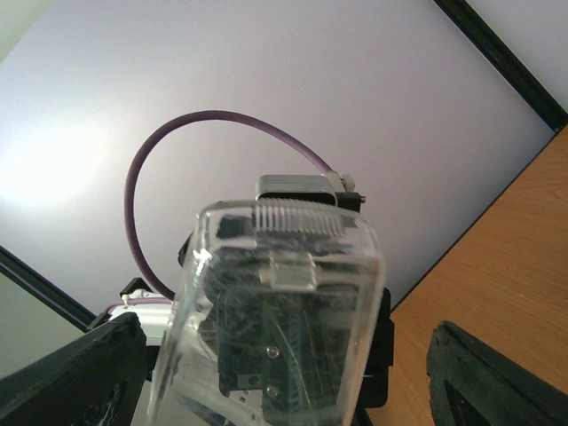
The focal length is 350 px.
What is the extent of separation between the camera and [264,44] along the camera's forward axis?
712mm

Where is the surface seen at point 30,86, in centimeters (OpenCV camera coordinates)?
(-50.3, -24.8, 68.2)

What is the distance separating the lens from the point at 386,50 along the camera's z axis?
733 mm

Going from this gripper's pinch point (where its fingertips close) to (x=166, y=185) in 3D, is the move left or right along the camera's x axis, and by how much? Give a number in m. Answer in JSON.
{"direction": "left", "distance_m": 0.248}

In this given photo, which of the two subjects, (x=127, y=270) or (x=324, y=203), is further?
(x=127, y=270)

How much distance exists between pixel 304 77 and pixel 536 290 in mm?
559

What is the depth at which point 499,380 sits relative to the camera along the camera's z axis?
6.9cm

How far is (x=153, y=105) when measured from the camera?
2.326 ft

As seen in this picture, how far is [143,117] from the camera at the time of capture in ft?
2.331

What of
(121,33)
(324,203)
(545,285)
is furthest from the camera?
(121,33)

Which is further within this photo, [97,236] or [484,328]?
[97,236]

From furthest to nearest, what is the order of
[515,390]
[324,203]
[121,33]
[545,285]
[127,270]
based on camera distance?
1. [127,270]
2. [121,33]
3. [545,285]
4. [324,203]
5. [515,390]

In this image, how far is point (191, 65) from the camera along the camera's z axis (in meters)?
0.705

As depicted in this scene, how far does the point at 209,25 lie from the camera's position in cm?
69.8

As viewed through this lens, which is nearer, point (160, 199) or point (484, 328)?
point (484, 328)

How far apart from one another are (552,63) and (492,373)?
0.830 m

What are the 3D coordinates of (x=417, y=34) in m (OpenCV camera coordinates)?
(0.285, -0.377, 0.732)

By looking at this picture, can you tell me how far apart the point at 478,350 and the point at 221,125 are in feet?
2.291

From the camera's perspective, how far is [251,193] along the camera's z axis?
2.452 ft

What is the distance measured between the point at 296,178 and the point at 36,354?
0.870m

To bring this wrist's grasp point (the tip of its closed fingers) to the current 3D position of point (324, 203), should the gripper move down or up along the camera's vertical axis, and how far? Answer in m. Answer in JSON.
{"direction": "up", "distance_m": 0.037}

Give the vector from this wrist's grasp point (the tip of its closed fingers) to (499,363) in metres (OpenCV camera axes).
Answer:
(0.043, -0.001, -0.024)

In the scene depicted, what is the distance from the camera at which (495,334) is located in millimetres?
497

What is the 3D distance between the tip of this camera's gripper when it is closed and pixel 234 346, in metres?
0.018

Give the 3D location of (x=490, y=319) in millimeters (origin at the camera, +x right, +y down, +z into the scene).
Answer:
(313, 163, 521)

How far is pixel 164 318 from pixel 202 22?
0.589 meters

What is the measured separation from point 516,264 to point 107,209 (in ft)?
2.541
